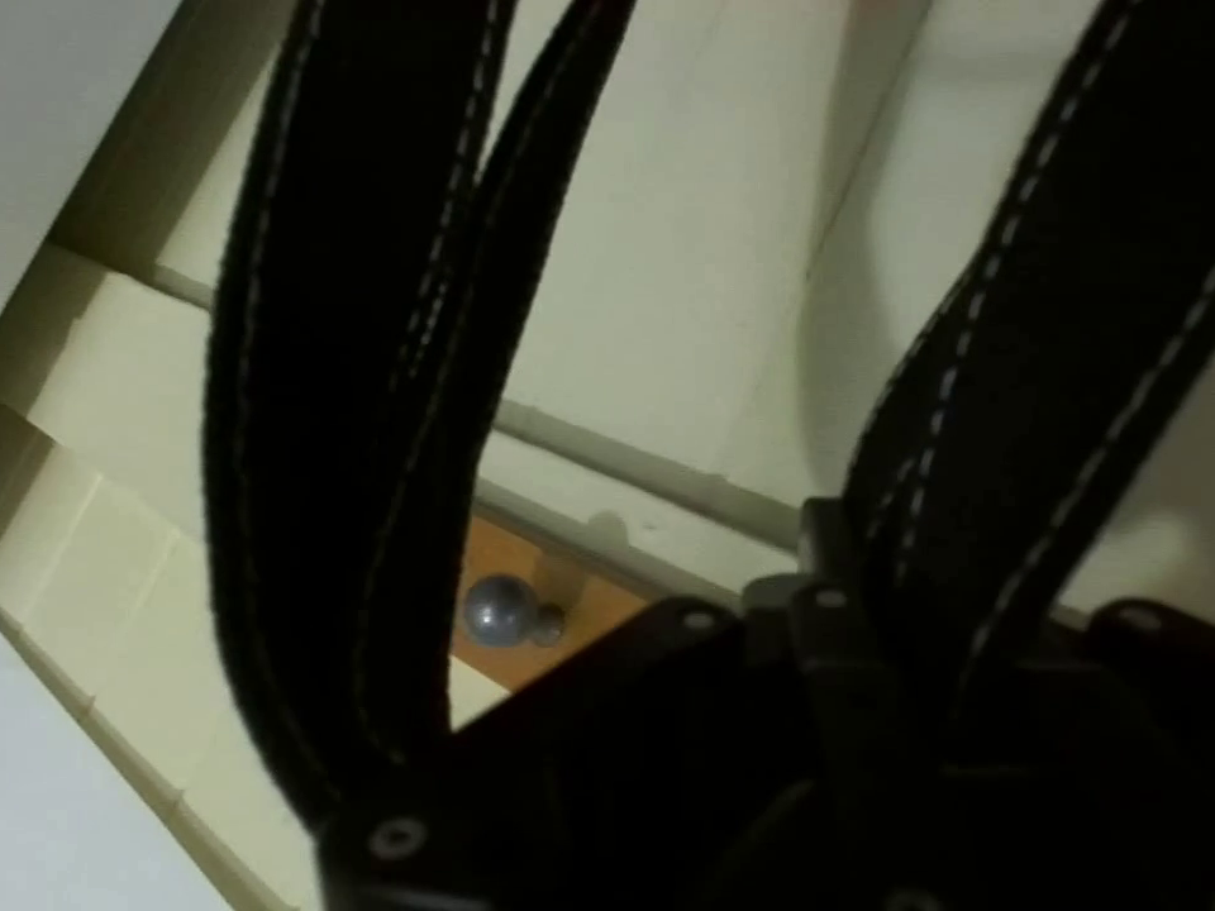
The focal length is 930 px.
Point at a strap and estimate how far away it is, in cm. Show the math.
Location: (1206, 92)
Endpoints: (980, 246), (1199, 372)
Apparent size = √((1199 - 980)² + (372 - 246)²) = 253 px
Actual size ≈ 2.9 cm
Distance = focal length × actual size / apparent size = 930 × 2.9 / 253 = 10.7 cm
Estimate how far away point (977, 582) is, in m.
0.113
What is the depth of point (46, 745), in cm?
41.0
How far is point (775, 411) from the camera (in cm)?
29.1
